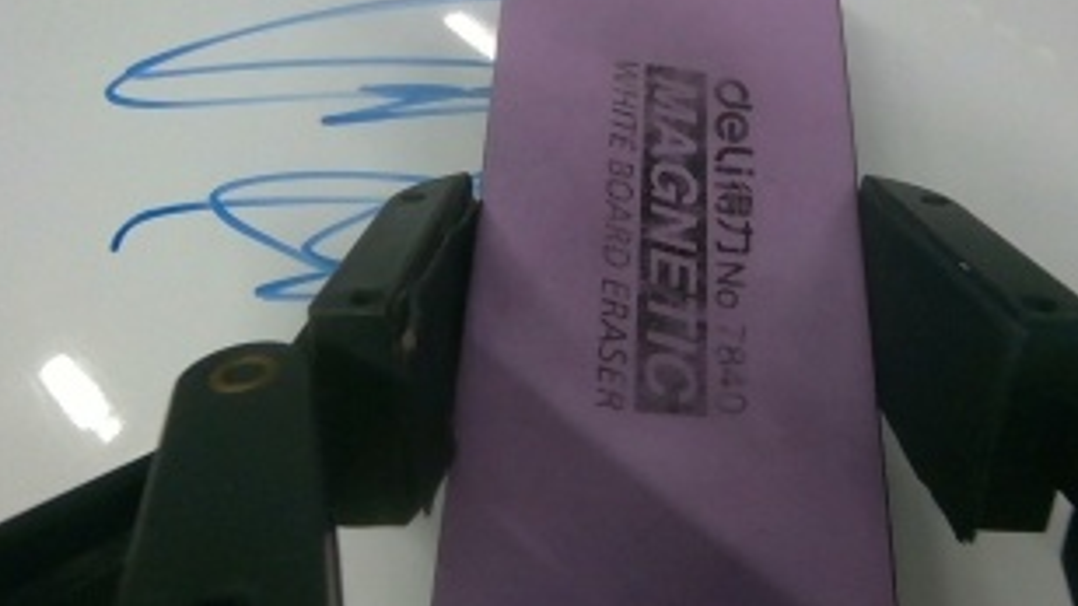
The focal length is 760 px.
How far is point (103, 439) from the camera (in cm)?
12.0
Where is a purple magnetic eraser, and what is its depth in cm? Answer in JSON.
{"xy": [666, 488], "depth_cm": 7.9}
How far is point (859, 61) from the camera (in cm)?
14.0
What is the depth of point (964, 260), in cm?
7.5
